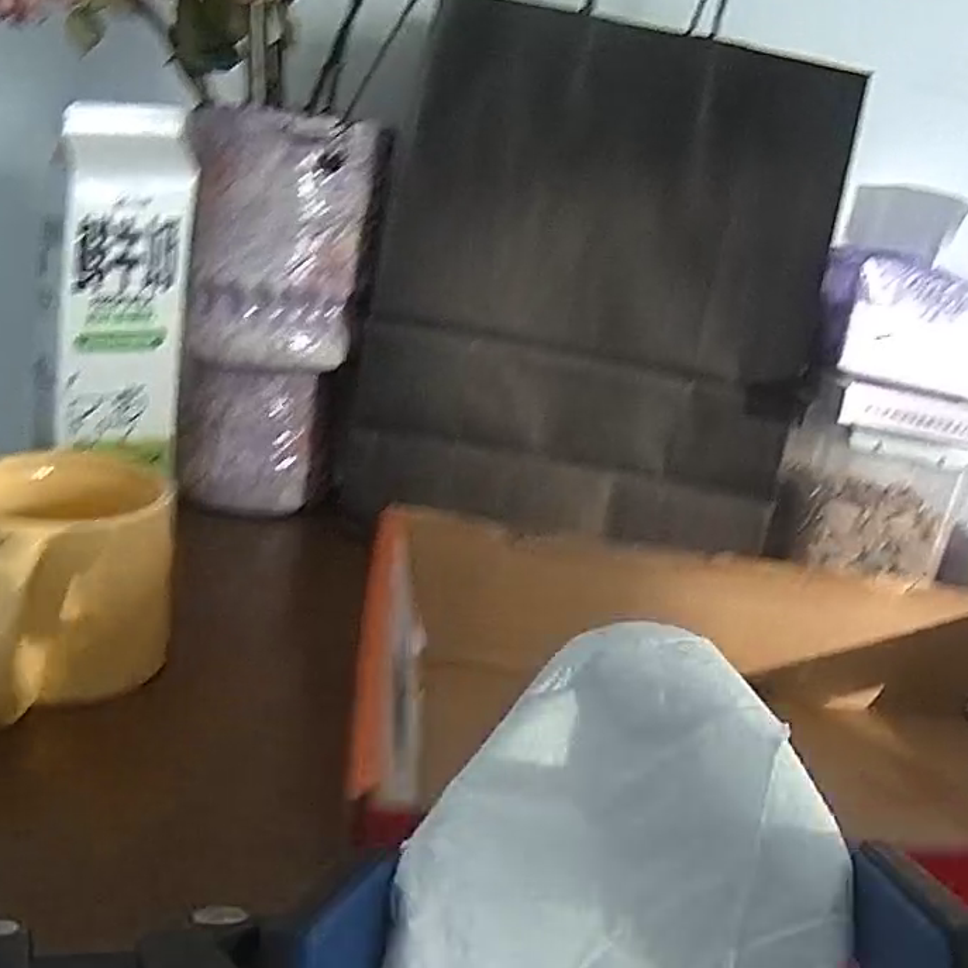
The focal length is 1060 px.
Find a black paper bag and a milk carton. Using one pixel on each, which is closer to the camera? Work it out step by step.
Black paper bag: at (615, 202), depth: about 56.5 cm
Milk carton: at (113, 265), depth: about 48.5 cm
Comparison: 48.5 < 56.5
Closer to the camera: milk carton
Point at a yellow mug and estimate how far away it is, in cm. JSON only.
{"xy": [58, 551], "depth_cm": 34.3}
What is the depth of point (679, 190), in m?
0.564
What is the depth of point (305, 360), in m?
0.572
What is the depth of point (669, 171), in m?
0.561
